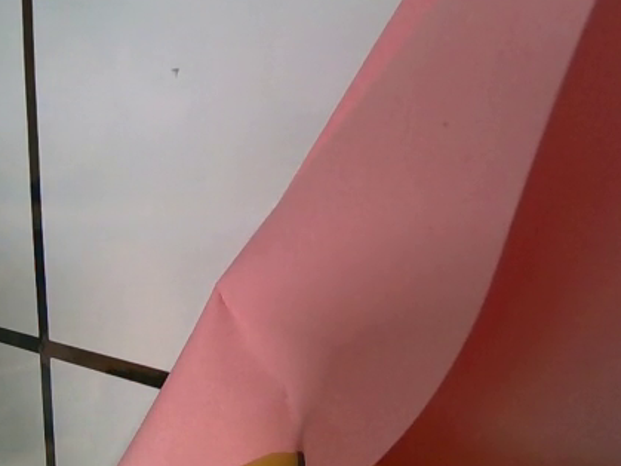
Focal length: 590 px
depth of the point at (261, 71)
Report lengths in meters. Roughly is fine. 0.09 meters
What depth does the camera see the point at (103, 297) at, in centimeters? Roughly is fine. 12 centimeters
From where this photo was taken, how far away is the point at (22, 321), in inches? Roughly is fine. 5 inches
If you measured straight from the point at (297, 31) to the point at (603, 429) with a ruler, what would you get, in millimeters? 68 millimeters
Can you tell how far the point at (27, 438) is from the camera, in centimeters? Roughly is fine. 14 centimeters
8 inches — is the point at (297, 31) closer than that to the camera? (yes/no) Yes
